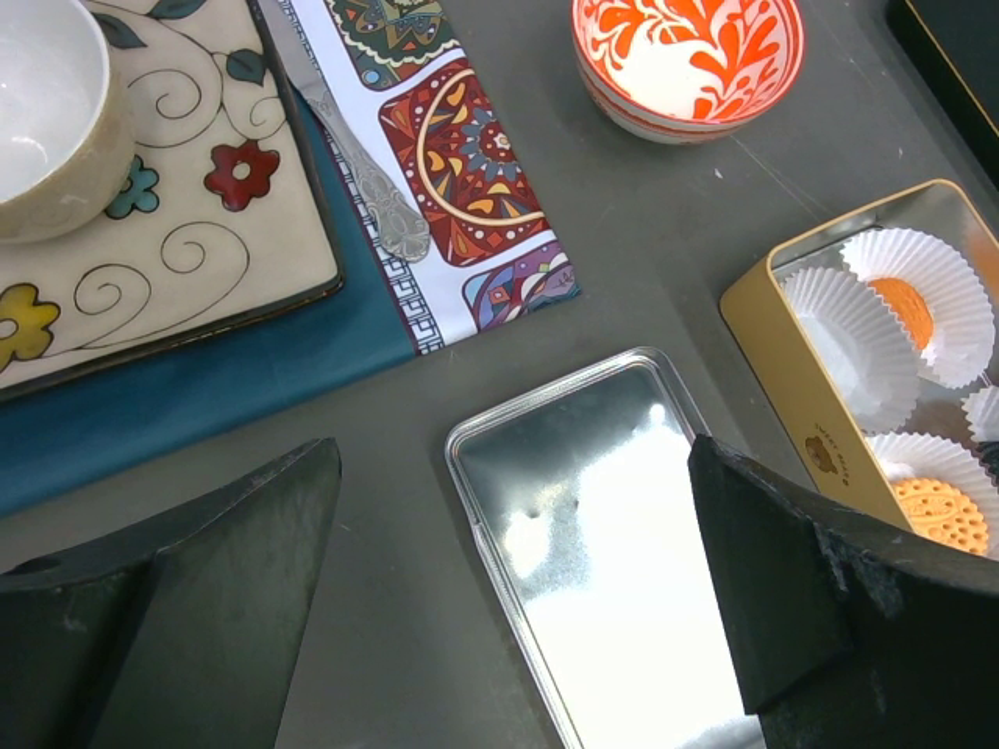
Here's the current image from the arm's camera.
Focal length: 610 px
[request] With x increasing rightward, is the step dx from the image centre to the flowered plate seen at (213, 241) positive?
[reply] no
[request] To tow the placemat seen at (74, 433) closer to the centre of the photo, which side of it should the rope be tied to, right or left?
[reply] right
